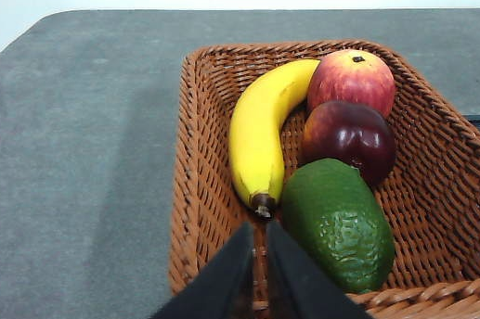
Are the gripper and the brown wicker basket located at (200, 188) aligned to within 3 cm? No
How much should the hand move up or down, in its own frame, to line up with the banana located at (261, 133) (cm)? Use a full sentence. The TCP, moving up or down in the gripper's frame to center on the banana located at (261, 133), needs to go 3.4 cm down.
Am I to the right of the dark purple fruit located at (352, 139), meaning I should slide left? No
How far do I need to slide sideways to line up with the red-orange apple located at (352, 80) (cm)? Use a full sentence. The TCP must translate sideways to align with the red-orange apple located at (352, 80), by 6.9 cm to the right.
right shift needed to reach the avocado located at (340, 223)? Yes
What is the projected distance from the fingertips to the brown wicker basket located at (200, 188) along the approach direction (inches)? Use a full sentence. Counting only the direction the gripper points, the brown wicker basket located at (200, 188) is ahead of the jaw tips by 3.7 in.
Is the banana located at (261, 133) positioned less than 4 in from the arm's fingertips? No
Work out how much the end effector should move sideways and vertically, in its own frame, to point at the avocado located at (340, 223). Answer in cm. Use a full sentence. To center the avocado located at (340, 223) on the tool axis, the gripper moves 3.7 cm to the right and 4.1 cm down.
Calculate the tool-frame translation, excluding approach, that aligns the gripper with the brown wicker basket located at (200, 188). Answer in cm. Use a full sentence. To center the brown wicker basket located at (200, 188) on the tool axis, the gripper moves 3.3 cm to the left and 3.6 cm down.
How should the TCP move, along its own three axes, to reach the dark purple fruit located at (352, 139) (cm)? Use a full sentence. Measured from the fingertips in the gripper's own frame, the dark purple fruit located at (352, 139) lies 5.9 cm to the right, 3.0 cm down and 15.2 cm forward.
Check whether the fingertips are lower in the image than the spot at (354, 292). No.
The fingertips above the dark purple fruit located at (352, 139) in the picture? No.
